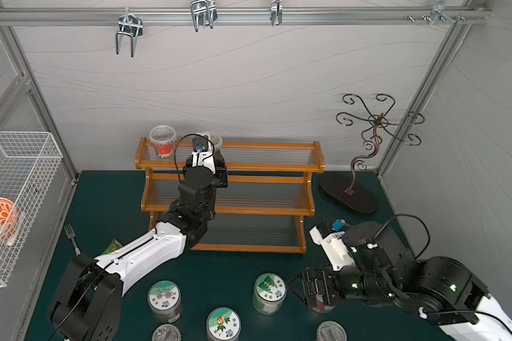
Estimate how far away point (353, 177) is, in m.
1.113
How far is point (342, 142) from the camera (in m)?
1.179
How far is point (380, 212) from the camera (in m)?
1.129
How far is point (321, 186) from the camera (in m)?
1.191
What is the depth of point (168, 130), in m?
0.857
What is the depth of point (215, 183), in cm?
63.9
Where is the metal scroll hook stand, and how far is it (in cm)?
(372, 137), 86.2 cm
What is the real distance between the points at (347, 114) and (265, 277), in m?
0.531
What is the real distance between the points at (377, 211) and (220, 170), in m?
0.681
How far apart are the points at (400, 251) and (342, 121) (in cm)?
54.7
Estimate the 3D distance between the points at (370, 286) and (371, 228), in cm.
9.5
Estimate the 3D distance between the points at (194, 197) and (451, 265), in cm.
41.3
